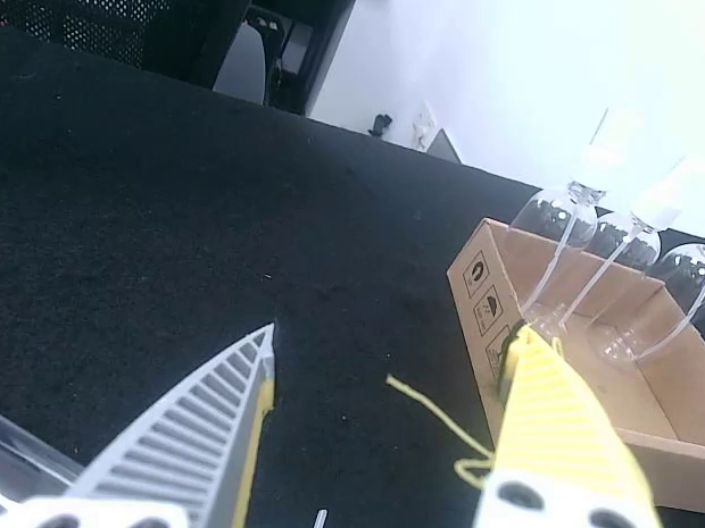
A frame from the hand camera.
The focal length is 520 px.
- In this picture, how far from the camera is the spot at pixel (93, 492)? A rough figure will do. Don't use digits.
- Eight centimetres.
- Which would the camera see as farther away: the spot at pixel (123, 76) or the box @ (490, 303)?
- The spot at pixel (123, 76).
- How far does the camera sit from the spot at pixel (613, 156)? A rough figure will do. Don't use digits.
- Thirty centimetres.
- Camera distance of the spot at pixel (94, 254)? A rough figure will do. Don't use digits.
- Twenty-seven centimetres.
